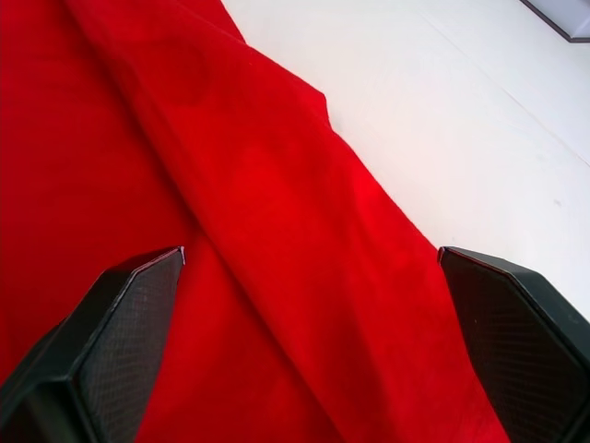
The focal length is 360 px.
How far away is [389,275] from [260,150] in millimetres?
74

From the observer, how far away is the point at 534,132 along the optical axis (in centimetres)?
25.6

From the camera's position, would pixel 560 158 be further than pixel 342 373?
Yes

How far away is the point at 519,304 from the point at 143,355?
75mm

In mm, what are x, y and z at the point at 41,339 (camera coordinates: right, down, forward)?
(-41, 20, 58)

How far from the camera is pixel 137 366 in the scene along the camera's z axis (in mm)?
71

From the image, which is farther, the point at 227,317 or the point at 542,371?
the point at 227,317

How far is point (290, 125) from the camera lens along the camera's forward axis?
15.7 centimetres

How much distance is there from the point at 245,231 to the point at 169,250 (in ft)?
0.138

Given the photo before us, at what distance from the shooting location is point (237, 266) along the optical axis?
12.6 centimetres

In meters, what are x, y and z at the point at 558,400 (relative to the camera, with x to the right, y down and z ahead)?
(0.043, 0.030, 0.059)

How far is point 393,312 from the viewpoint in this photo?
0.430ft

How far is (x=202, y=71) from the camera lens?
0.160 metres

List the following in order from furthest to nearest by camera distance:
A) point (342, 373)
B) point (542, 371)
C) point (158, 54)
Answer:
point (158, 54) → point (342, 373) → point (542, 371)

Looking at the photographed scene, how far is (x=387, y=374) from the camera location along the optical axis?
0.376 ft

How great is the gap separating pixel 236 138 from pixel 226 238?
0.048 meters

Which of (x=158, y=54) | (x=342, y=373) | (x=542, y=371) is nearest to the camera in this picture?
(x=542, y=371)

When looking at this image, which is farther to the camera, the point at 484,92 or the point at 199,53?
the point at 484,92

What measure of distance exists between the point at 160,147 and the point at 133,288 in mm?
86

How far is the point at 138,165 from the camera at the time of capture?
143 mm

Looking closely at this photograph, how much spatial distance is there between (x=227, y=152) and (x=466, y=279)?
102 millimetres

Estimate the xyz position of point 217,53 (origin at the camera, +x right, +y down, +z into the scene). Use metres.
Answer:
(-0.036, -0.076, 0.163)

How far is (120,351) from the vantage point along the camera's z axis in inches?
2.54
